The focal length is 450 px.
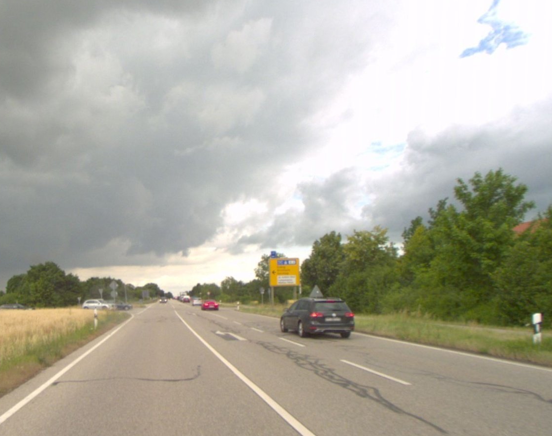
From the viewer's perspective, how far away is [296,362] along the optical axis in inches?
443

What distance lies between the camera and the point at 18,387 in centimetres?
689

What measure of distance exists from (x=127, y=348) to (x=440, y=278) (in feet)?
81.1

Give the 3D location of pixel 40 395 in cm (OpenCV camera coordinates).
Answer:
(-394, 295, 652)

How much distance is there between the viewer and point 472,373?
1071cm

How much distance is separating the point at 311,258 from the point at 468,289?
2048 cm

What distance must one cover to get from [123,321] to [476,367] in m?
21.0

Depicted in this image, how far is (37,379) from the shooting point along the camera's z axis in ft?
25.9

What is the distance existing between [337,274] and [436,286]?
56.5ft

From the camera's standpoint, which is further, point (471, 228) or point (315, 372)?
point (471, 228)

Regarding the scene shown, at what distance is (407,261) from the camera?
3949 cm

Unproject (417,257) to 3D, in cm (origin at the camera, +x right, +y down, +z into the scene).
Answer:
(1051, 348, 3988)

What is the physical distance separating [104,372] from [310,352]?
673 cm

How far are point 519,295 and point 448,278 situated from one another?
21.5 feet

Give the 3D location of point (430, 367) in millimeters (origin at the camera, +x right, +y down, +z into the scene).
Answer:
(3460, 3553, 11350)

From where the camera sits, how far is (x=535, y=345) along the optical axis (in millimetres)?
11769

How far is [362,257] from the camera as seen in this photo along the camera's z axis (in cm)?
4315

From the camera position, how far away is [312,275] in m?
52.1

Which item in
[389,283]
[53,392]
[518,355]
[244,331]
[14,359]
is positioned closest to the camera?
[53,392]

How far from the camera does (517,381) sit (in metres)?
9.84

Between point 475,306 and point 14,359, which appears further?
point 475,306

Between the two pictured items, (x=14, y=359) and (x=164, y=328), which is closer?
(x=14, y=359)

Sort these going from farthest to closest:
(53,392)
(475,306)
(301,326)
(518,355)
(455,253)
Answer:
(455,253)
(475,306)
(301,326)
(518,355)
(53,392)
